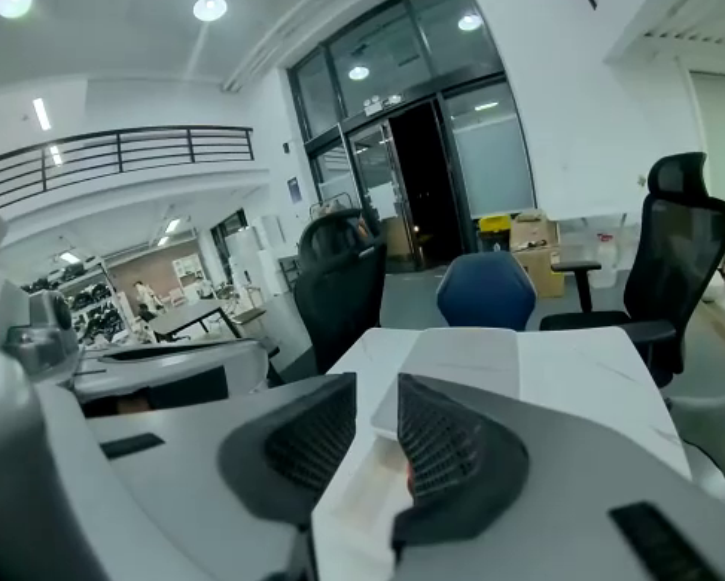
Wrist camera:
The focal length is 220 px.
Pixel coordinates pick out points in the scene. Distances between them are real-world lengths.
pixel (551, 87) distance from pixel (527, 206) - 5 feet.
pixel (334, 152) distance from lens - 12 feet.
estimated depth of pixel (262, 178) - 13 feet.
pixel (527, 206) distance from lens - 8 feet.
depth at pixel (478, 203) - 9 feet.
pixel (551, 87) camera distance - 4 feet.
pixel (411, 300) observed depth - 9 feet.
